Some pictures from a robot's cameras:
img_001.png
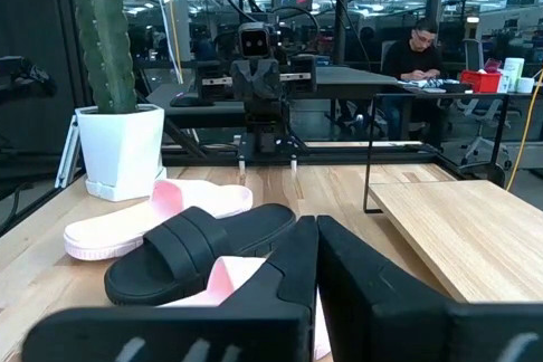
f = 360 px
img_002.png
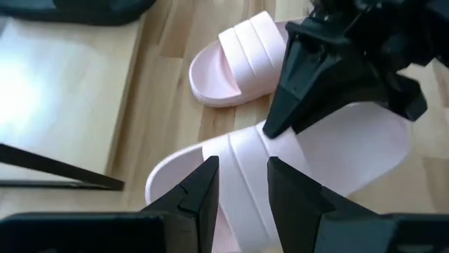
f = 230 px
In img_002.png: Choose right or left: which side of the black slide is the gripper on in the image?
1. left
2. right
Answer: 2
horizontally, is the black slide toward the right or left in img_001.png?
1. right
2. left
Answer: 2
